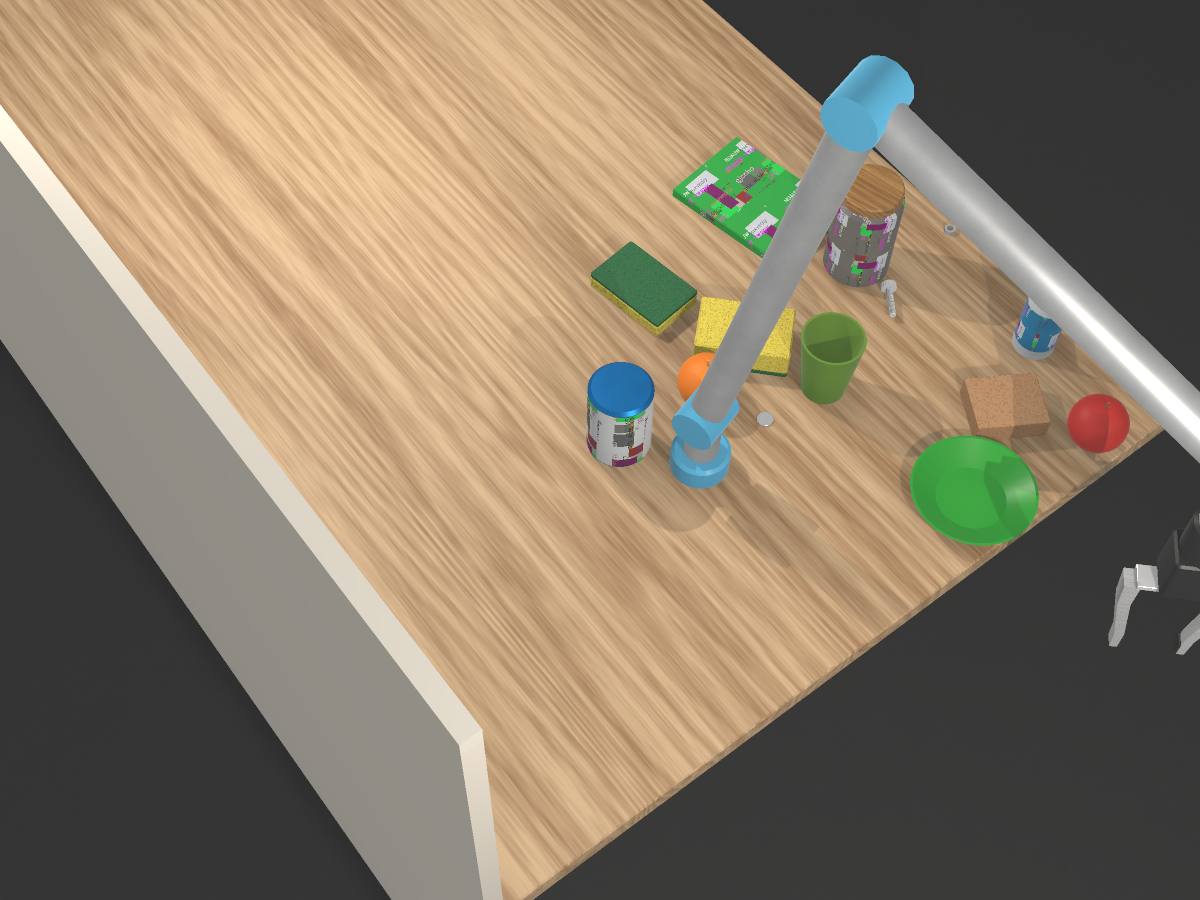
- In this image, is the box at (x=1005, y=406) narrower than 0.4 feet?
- Yes
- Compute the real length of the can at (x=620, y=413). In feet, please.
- 0.4 feet
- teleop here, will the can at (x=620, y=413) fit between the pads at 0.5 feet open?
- Yes
